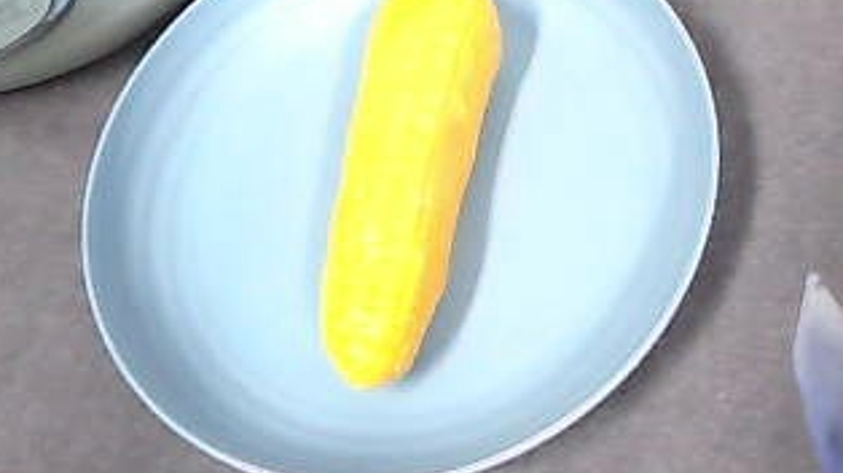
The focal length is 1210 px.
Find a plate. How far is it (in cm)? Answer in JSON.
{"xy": [218, 154], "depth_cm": 40.7}
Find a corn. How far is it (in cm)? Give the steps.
Position in the image: (433, 57)
Edge pixels: (345, 166), (462, 195)
Size in pixels = sqrt((462 - 345)^2 + (195 - 166)^2) = 121 px
Real size ≈ 3.6 cm
Depth = focal length * real size / size in pixels = 1210 * 3.6 / 121 = 36.0 cm
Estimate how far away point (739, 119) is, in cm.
36.9
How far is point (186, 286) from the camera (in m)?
0.382
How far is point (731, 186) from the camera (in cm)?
35.9
